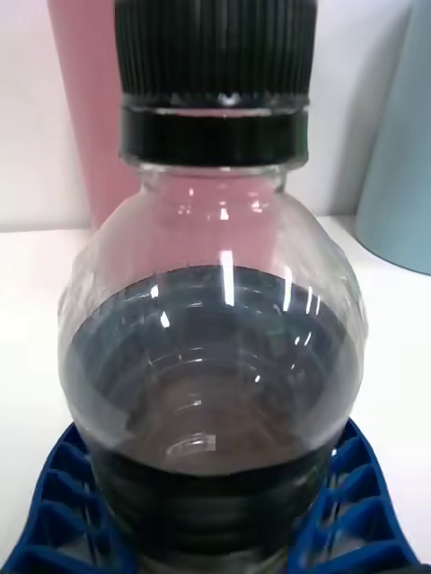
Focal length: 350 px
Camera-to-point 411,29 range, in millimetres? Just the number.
282
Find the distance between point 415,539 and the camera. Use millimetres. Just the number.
153
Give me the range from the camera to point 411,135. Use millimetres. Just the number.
294
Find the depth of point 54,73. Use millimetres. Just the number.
304
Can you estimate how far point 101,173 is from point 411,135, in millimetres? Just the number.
255
